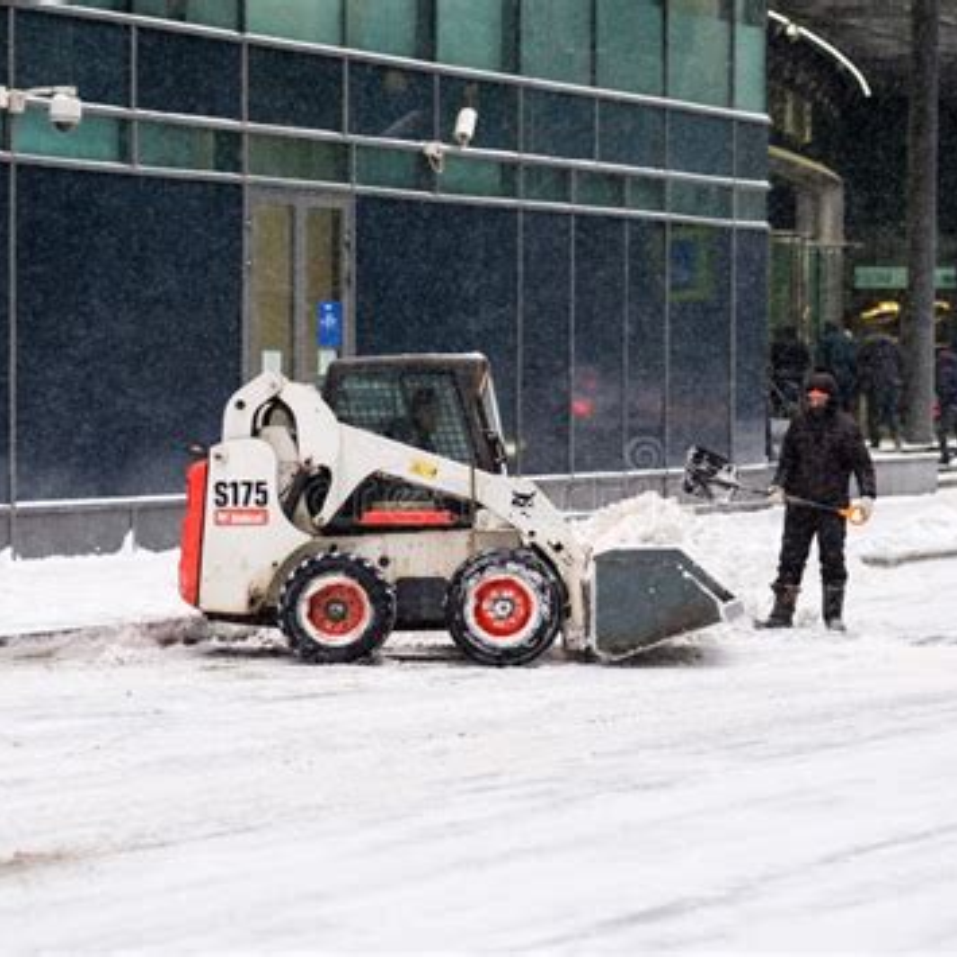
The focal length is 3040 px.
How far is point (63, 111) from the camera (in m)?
25.344
